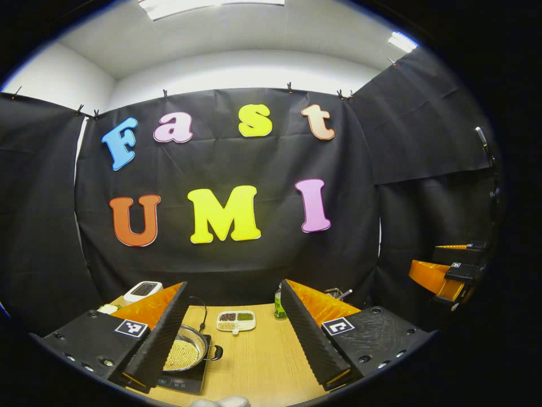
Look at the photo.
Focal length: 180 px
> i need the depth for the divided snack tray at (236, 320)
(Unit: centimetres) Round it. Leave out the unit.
55
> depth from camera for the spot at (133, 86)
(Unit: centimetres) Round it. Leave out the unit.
80
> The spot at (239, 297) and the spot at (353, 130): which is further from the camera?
spot at (353, 130)
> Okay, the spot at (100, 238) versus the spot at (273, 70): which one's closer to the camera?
spot at (100, 238)
